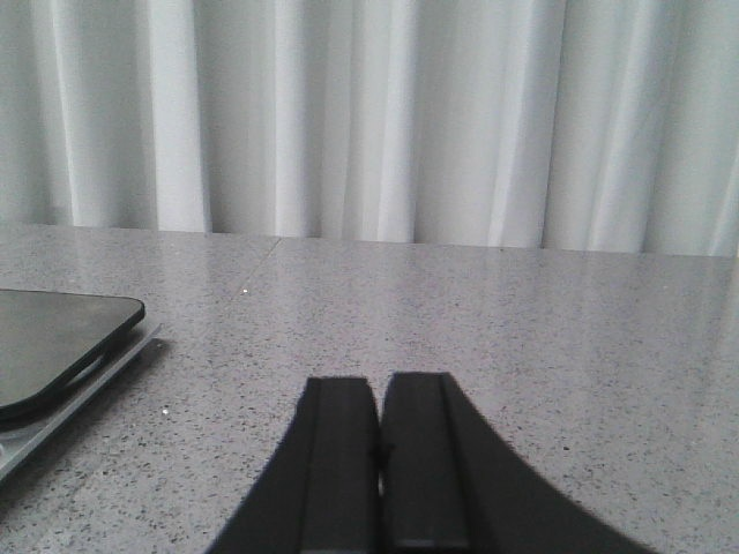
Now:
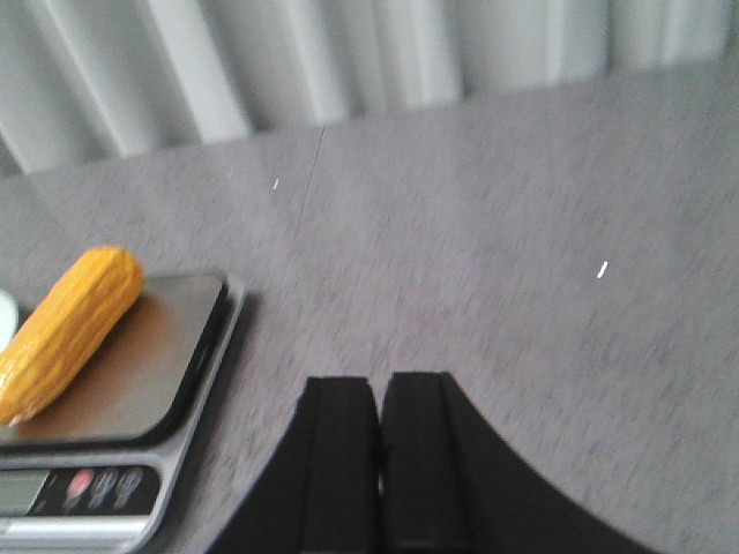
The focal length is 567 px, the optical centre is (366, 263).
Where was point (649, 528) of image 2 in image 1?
out of view
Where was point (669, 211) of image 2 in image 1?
[585, 342]
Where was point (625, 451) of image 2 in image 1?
hidden
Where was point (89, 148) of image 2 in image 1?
[42, 213]
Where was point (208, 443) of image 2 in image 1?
[63, 456]
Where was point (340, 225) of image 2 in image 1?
[273, 304]
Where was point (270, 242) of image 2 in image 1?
[198, 306]
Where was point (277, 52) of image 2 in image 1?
[254, 165]
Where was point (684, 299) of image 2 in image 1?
[593, 406]
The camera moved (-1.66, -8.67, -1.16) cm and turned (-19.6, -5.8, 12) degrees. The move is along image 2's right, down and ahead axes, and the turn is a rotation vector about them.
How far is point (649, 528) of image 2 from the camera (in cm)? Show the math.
Match in image 1: out of view, so can't triangulate
Depth ≈ 25.1 cm
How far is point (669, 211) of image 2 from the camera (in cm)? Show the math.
Match in image 1: (585, 342)
Lens distortion: small
With the camera's turn undone = (585, 342) rotated by (19.6, 5.8, -12) degrees = (652, 88)
Disparity in y = 88 - 211 = -123 px
Pixels from centre = 88 - 263 = -175 px
Depth = (focal length × move down - pixels from centre × move ahead) / disparity = (567 × (-8.67) - (-175) × (-1.16)) / (-123) = (-4915.89 - 203) / (-123) = -5118.89 / (-123) = 41.6 cm
